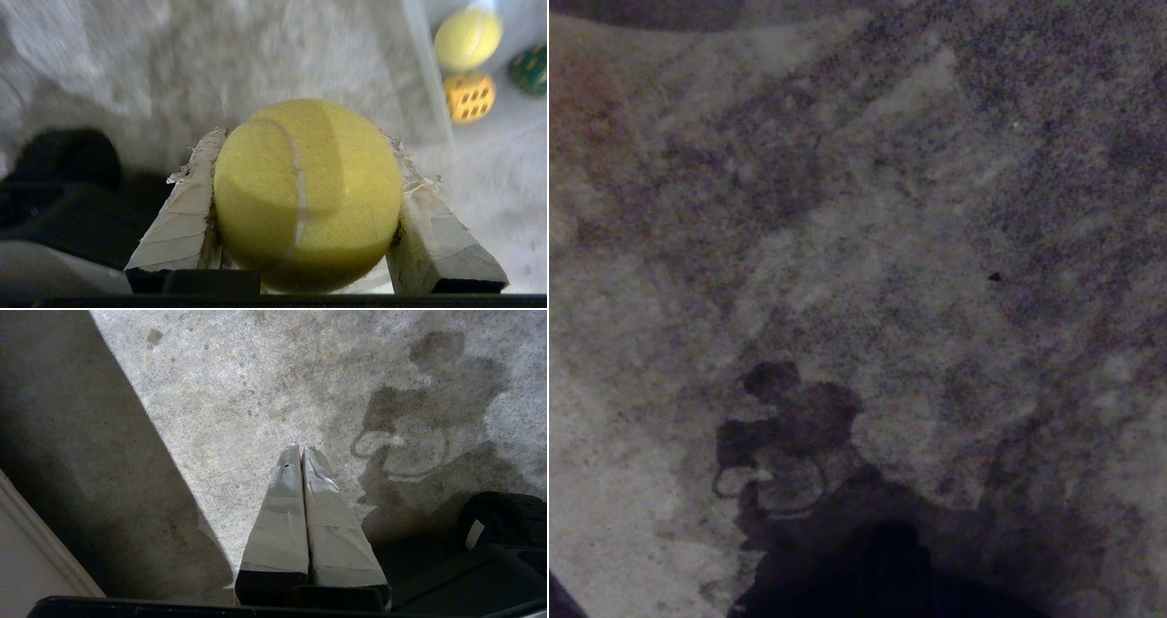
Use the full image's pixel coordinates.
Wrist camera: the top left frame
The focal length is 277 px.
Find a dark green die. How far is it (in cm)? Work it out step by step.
Position in the image: (529, 71)
Endpoints: (527, 49), (527, 93)
Apparent size = 93 - 49 = 44 px
Actual size ≈ 5.6 cm
Distance = focal length × actual size / apparent size = 277 × 5.6 / 44 = 35.3 cm
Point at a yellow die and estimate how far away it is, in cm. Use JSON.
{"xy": [469, 96], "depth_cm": 34.4}
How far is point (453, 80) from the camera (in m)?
0.361
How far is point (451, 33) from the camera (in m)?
0.318
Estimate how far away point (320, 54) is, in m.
0.372
